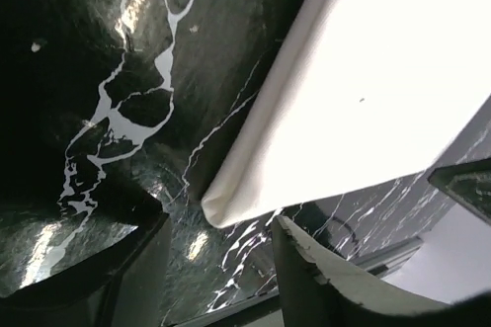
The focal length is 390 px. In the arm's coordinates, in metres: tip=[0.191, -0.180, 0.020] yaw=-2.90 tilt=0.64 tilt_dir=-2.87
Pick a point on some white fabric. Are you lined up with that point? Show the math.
White fabric: at (413, 23)
Where the gripper would land if lowered vertically: (207, 212)
Gap right in the picture ≈ 0.097 m
Gap up in the picture ≈ 0.052 m
Picture right, in the arm's axes = (cos(yaw), sin(yaw)) = (cos(-2.90), sin(-2.90)) = (-0.971, -0.239)
Picture up, in the arm's axes = (-sin(yaw), cos(yaw)) = (0.239, -0.971)
Move = gap right · picture right + gap up · picture up = 0.097 · (-0.971, -0.239) + 0.052 · (0.239, -0.971) = (-0.082, -0.074) m
Goal = tip + move = (0.191, -0.180) + (-0.082, -0.074) = (0.109, -0.254) m
Distance to move = √((-0.082)² + (-0.074)²) = 0.110 m
Lined up (within 0.02 m)? 0.110 ≥ 0.02, so no
